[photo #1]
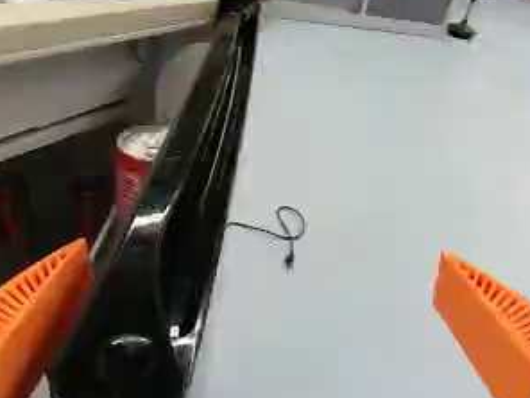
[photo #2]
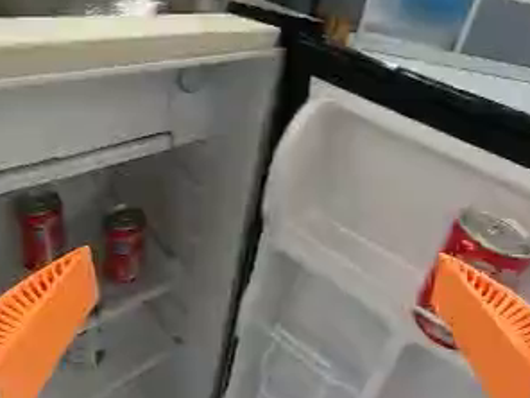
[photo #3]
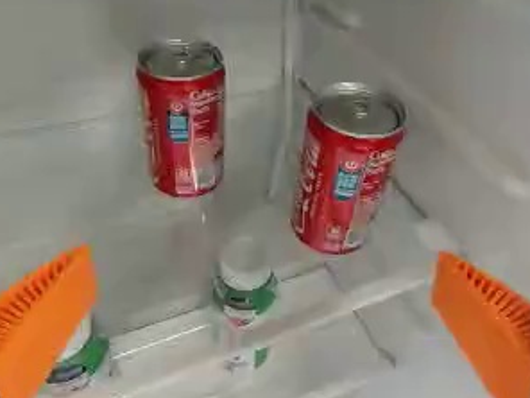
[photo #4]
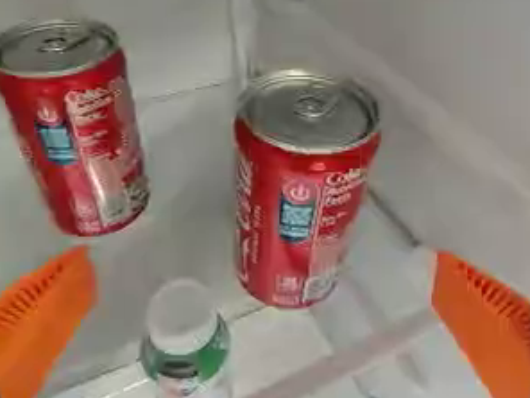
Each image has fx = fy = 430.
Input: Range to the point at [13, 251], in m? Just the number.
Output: 0.40
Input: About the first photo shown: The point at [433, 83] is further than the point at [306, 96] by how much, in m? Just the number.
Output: 0.55
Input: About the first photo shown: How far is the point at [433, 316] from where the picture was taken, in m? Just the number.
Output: 1.24
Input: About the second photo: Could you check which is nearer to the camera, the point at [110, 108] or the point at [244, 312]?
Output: point at [110, 108]
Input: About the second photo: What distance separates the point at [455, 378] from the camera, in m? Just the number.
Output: 0.38
